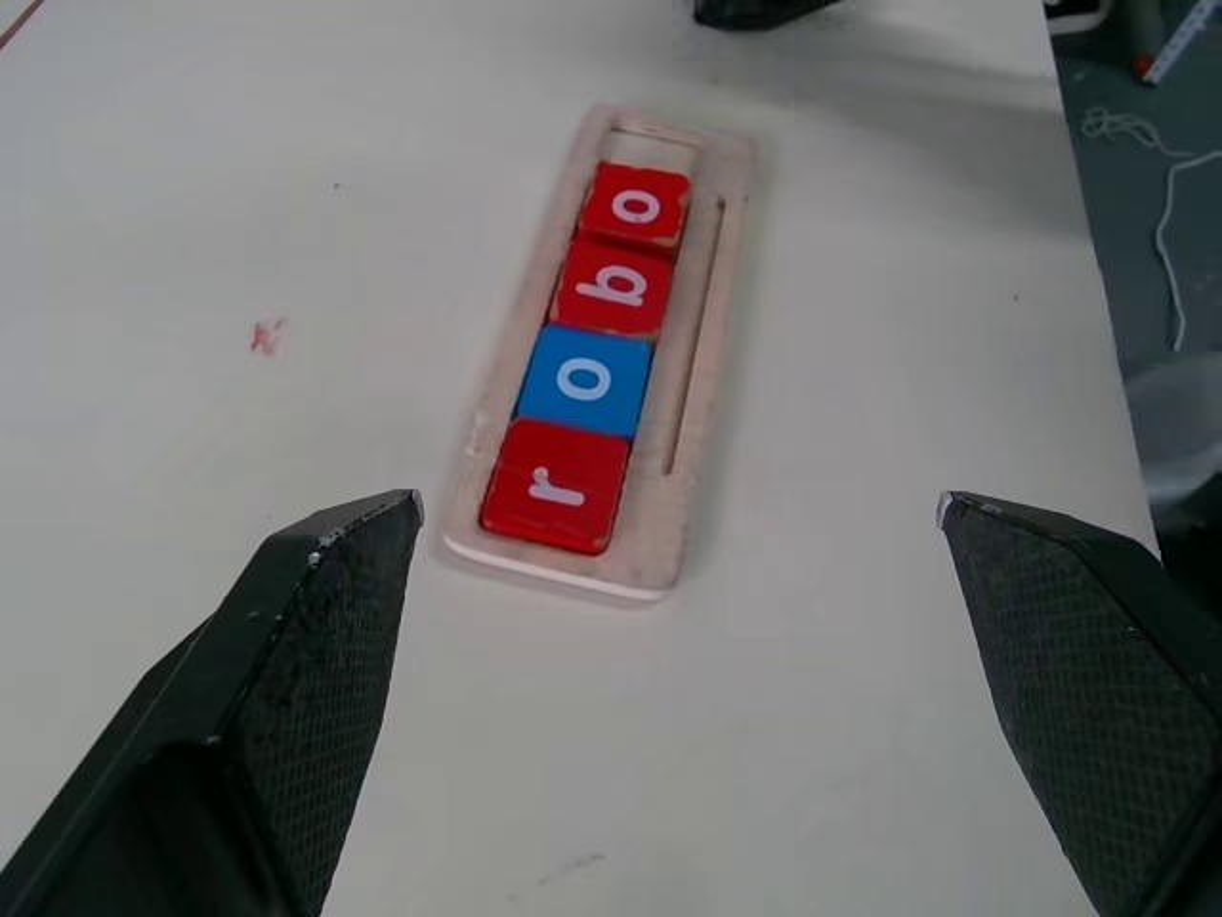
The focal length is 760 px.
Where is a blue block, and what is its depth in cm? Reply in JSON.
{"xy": [587, 377], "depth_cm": 20.5}
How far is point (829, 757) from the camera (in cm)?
17.0
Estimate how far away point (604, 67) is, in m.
0.274
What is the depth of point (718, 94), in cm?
27.3
